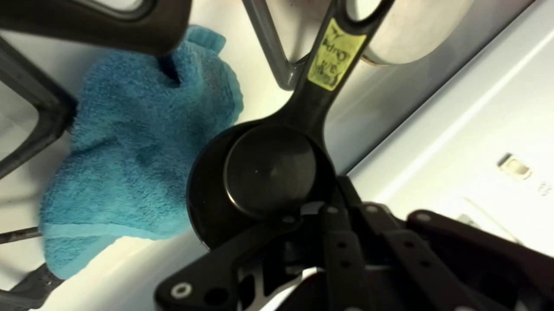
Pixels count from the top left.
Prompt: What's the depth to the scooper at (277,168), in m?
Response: about 0.168 metres

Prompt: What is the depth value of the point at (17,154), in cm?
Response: about 18.6 centimetres

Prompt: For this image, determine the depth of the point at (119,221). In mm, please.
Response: about 203 millimetres

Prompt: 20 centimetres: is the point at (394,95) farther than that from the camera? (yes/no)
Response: yes

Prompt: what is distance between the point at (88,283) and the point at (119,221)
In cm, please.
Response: about 12.9 centimetres

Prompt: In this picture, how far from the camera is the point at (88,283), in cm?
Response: about 28.6 centimetres

